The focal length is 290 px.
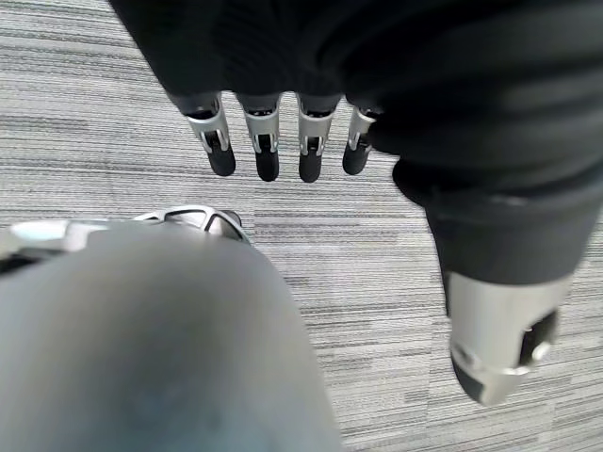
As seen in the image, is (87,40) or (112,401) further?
(87,40)

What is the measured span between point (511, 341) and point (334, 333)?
576 mm

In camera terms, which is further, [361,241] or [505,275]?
[361,241]

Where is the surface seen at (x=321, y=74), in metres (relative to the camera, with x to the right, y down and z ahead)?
(0.003, -0.038, 0.066)

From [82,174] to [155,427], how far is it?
0.525 meters

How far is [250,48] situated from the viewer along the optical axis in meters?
0.065

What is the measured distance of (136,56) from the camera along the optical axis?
0.478 meters

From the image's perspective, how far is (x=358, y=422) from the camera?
2.188ft

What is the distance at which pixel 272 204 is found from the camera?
55.5 cm

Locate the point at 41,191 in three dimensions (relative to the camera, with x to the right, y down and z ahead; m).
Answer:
(-0.434, -0.084, 0.482)

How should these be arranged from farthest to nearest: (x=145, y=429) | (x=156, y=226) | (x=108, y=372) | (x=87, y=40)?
(x=87, y=40), (x=156, y=226), (x=145, y=429), (x=108, y=372)

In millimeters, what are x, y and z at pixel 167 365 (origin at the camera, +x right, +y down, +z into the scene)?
(-62, 54, 131)

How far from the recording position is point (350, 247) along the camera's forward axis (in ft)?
1.965

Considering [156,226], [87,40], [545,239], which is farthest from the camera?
[87,40]

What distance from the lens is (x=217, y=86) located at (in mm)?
84

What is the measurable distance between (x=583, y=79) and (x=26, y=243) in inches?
6.50

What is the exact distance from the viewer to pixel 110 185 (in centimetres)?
50.0

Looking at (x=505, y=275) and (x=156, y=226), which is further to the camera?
(x=156, y=226)

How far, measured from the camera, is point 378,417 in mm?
676

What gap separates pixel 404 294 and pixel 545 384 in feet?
1.644

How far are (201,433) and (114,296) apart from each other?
0.238 ft

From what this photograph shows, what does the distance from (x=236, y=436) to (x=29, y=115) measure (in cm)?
61.6

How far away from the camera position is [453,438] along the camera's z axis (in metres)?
0.731
